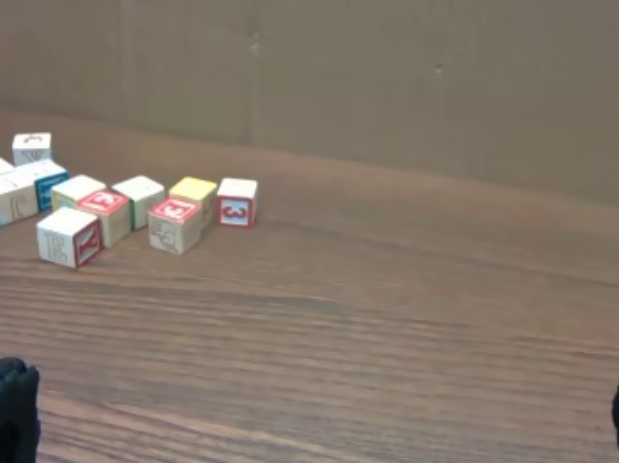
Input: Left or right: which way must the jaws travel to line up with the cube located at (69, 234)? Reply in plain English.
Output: Should be left.
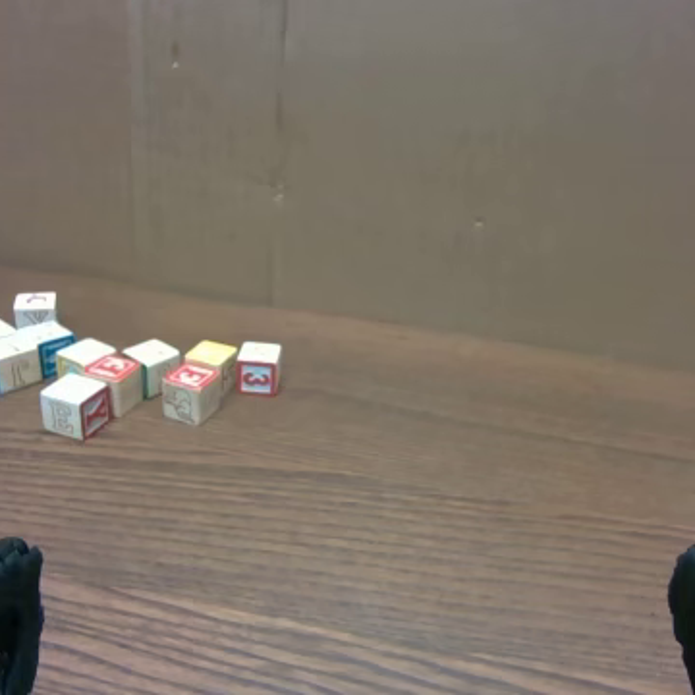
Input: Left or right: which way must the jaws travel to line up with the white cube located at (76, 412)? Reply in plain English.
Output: Should be left.
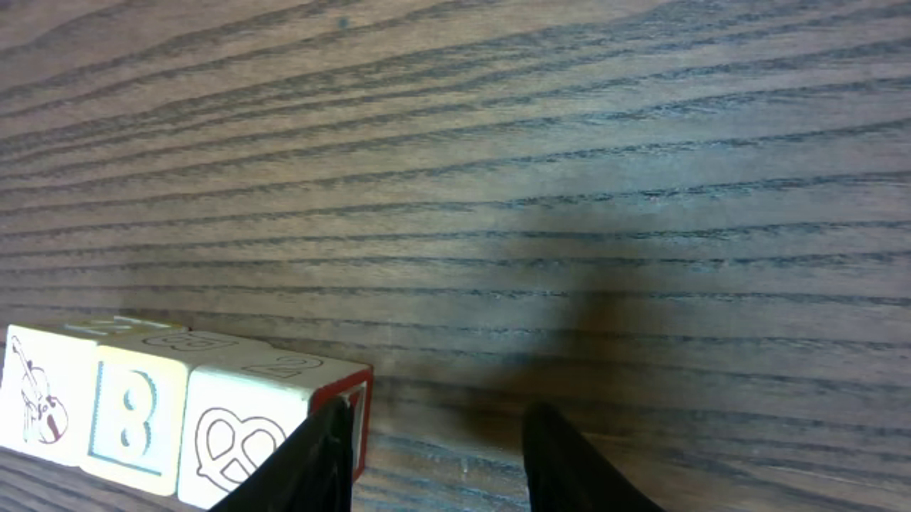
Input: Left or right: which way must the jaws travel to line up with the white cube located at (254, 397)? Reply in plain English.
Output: Should be left.
